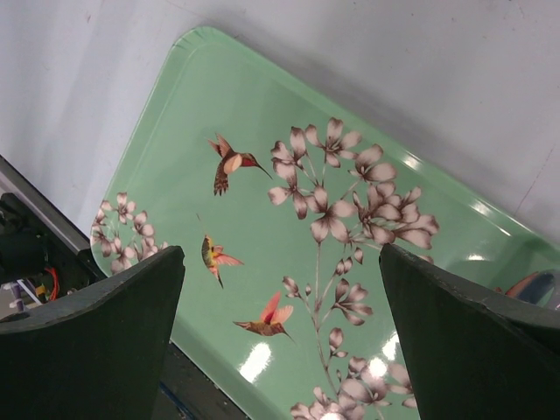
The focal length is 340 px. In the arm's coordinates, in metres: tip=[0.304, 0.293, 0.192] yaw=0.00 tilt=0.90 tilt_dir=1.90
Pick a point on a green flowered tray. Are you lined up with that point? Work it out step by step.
Green flowered tray: at (283, 319)
Going straight down, the gripper lands at: (357, 221)
Error right in the image ≈ -0.075 m
Error up in the image ≈ -0.101 m
Image right, in the arm's axes = (cos(yaw), sin(yaw)) = (cos(0.00), sin(0.00)) = (1.000, 0.000)
Image up, in the arm's axes = (-sin(yaw), cos(yaw)) = (0.000, 1.000)
Move = error right * image right + error up * image up = -0.075 * (1.000, 0.000) + (-0.101) * (0.000, 1.000) = (-0.075, -0.101) m
Target = tip + move = (0.304, 0.293) + (-0.075, -0.101) = (0.229, 0.192) m
Length of the move = sqrt((-0.075)^2 + (-0.101)^2) = 0.126 m
Lined up (within 0.02 m)? 0.126 >= 0.02, so no
